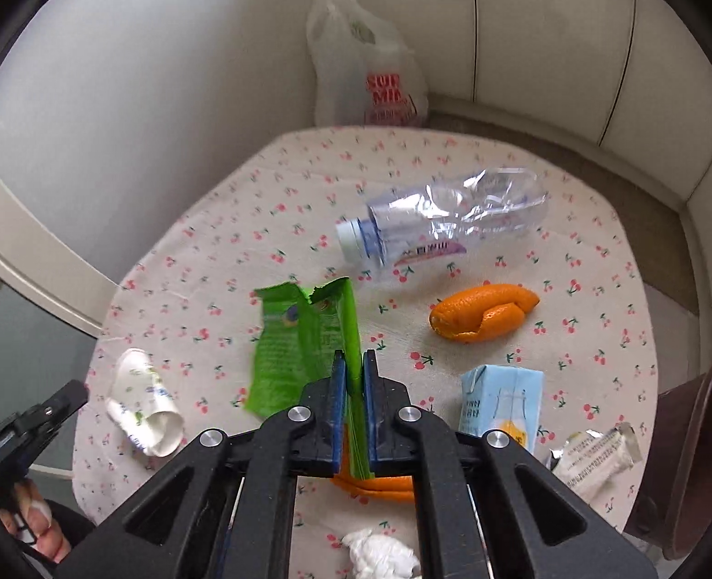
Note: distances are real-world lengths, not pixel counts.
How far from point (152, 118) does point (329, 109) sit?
0.430m

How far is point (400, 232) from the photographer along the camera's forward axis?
0.198 metres

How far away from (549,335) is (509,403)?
82mm

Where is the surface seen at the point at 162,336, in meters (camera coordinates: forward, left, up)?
(0.245, 0.204, -0.049)

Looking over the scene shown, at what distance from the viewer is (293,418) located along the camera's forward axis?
7.3 centimetres

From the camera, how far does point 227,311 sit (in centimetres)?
24.3

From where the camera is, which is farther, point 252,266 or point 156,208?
point 156,208

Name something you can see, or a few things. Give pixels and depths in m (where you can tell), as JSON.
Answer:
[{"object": "tissue", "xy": [379, 559]}, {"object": "green wrapper", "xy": [306, 344]}, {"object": "orange peel", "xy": [375, 486], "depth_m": 0.135}]

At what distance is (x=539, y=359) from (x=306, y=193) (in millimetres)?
273

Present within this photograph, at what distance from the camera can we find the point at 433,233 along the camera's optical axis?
0.196 m

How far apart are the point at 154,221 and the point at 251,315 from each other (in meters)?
0.346

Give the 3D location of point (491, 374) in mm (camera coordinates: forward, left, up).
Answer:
(143, -77, -48)

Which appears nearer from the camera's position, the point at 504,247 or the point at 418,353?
the point at 418,353

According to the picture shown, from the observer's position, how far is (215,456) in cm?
5.5

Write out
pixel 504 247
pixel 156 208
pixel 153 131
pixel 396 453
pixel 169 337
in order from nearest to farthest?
1. pixel 396 453
2. pixel 504 247
3. pixel 169 337
4. pixel 153 131
5. pixel 156 208

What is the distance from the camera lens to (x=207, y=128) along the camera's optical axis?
1.387ft

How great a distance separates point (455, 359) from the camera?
19.1 cm

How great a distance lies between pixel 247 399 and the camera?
202mm
